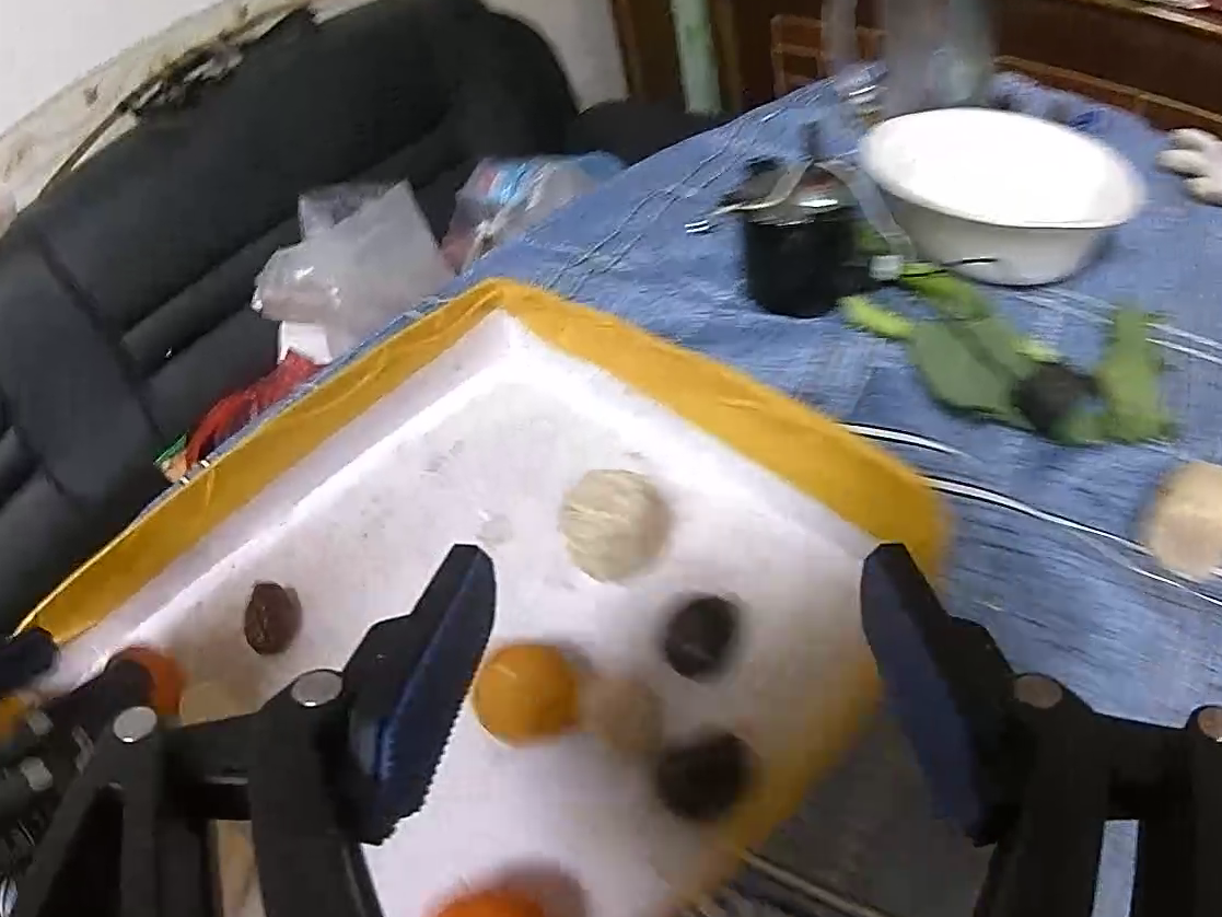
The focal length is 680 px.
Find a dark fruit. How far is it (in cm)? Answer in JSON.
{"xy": [703, 629], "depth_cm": 17.6}
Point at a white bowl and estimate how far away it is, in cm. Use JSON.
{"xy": [1020, 189], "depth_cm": 32.2}
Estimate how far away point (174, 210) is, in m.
0.680
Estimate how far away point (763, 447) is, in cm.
21.7
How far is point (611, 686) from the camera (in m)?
0.178
